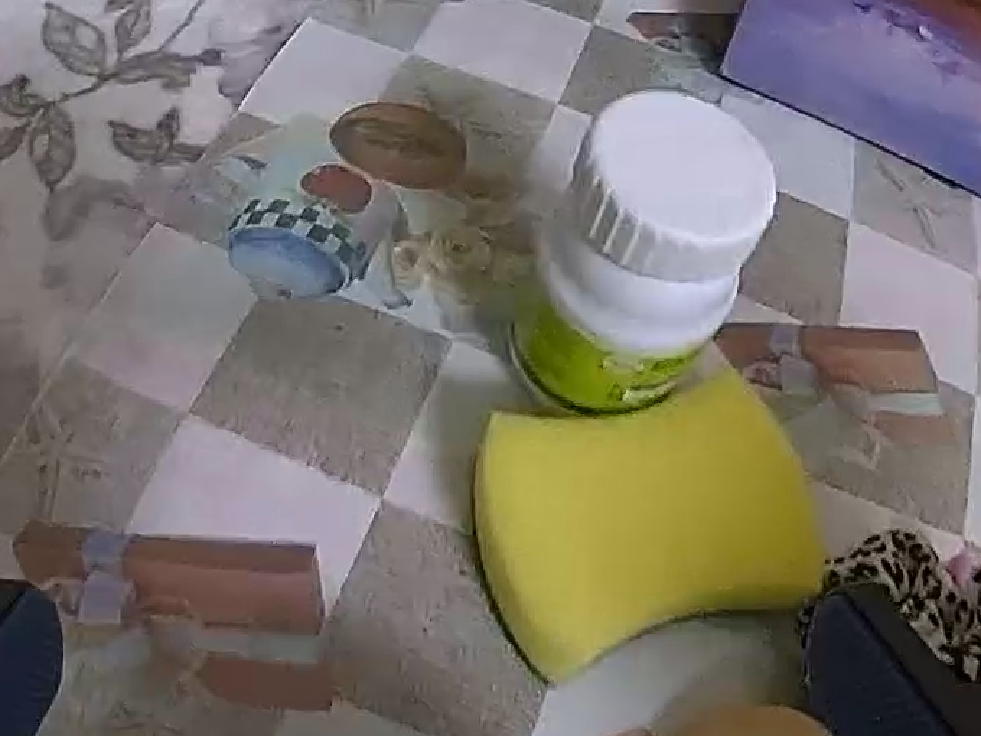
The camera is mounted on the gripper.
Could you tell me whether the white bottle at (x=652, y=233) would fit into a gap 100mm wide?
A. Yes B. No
A.
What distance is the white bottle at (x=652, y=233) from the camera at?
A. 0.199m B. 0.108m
A.
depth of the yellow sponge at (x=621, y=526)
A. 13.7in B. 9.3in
B.
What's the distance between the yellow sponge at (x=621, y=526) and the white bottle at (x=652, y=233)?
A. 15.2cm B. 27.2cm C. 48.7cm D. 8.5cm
D.
